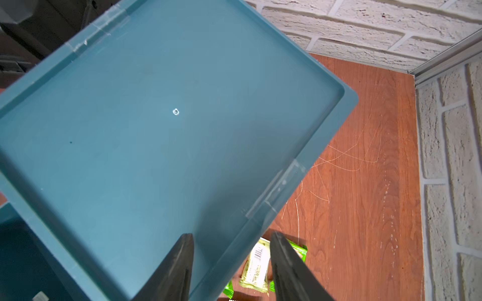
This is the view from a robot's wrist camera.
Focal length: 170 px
### Does the end effector have to travel left to line up with the cream packet seen at 256,266? Yes or no?
No.

### How far away along the pointing direction is the cream packet seen at 256,266 from the gripper fingertips?
Roughly 0.107 m.

